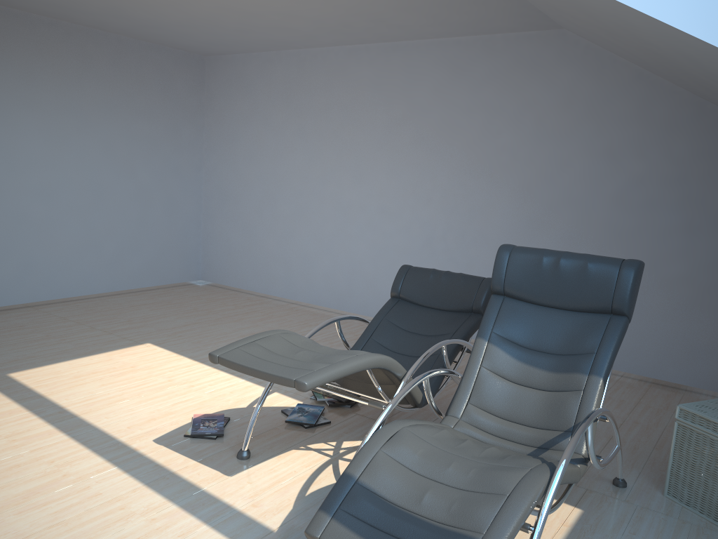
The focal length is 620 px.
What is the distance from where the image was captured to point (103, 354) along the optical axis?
5.09 metres

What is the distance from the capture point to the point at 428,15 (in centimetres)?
523

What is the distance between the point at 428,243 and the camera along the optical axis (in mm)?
6346

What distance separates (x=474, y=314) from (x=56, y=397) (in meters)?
2.81

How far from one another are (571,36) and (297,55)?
10.1 ft

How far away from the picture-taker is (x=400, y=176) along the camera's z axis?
6469 mm

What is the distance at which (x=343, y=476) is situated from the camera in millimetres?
2351

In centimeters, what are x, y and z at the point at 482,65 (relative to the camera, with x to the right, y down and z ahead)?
(116, -192, 585)

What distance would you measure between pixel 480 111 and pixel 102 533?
4742mm

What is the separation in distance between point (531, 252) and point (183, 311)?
4.41 m

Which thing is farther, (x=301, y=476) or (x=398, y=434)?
(x=301, y=476)

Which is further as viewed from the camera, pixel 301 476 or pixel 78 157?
pixel 78 157

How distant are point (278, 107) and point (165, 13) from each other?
1824 millimetres

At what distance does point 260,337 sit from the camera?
325 cm

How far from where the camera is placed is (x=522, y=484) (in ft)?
7.22

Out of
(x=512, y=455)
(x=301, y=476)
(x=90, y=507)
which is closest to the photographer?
(x=512, y=455)

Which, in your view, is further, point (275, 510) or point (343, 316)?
point (343, 316)

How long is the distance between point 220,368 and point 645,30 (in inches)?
145

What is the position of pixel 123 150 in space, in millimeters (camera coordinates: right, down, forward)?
(-2705, -1367, 7150)

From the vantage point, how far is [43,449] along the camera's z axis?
3.38 m

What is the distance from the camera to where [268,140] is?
746cm

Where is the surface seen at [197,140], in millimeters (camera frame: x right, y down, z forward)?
(-2079, -1664, 7998)

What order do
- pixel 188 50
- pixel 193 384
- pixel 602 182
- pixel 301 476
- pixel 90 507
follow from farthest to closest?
pixel 188 50 → pixel 602 182 → pixel 193 384 → pixel 301 476 → pixel 90 507
